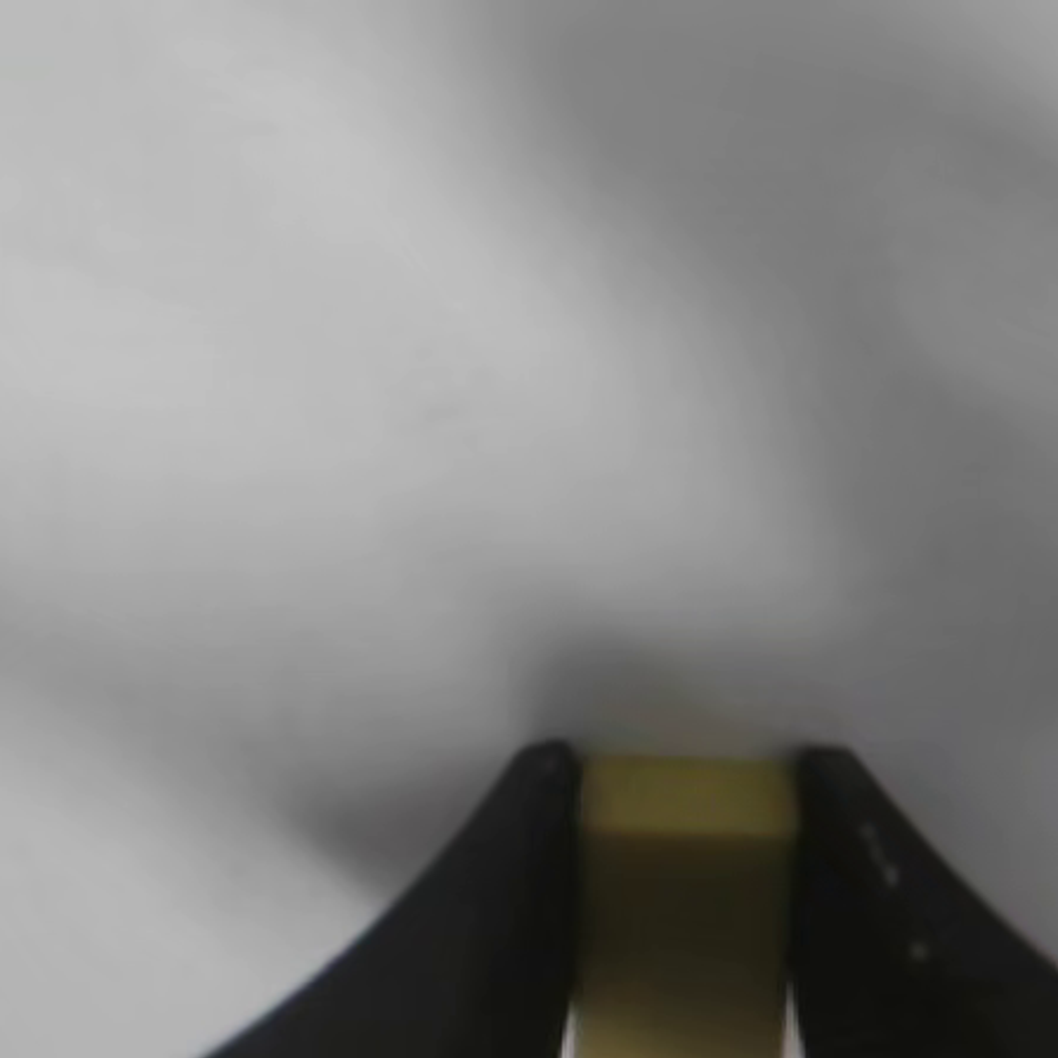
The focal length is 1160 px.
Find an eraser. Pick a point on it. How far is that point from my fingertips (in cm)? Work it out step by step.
Where the fingertips would meet: at (681, 829), depth ≈ 12.0 cm
Eraser: at (678, 910), depth ≈ 10.6 cm
Forward = object depth - fingertip depth = 10.6 - 12.0 = -1.4 cm
Right of the fingertips ≈ 0.0 cm
Down from the fingertips ≈ 0.4 cm
Straight-line distance = √(forward² + right² + down²) = √((-1.4)² + 0.0² + 0.4²) = 1.5 cm
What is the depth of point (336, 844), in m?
0.120
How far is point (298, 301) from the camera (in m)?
0.101
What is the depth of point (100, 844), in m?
0.121
